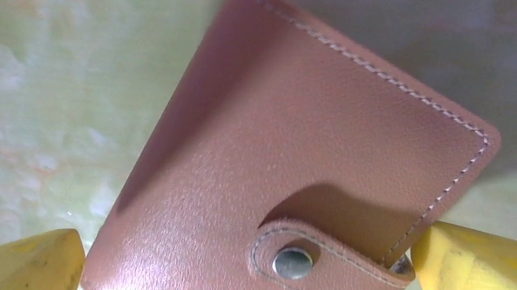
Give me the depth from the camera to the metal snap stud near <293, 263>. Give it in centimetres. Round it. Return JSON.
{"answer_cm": 8}
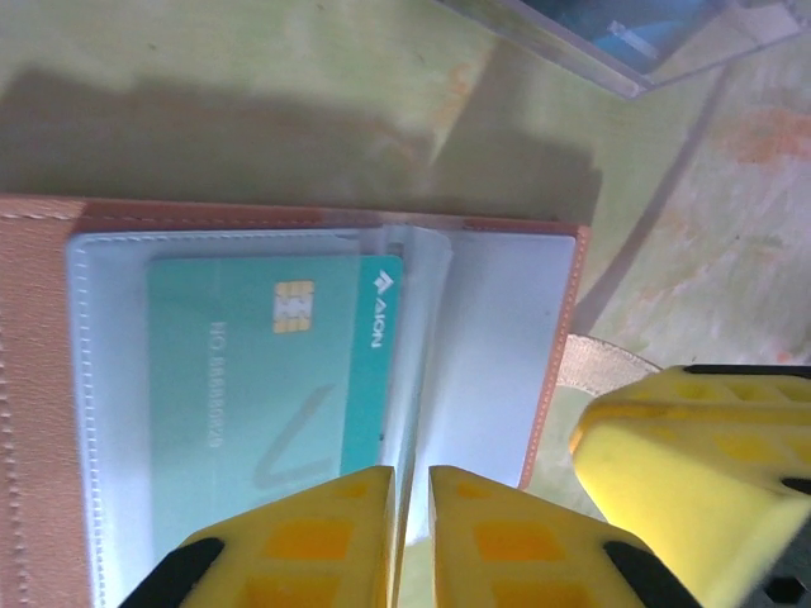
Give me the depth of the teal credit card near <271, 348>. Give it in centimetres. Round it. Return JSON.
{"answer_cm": 10}
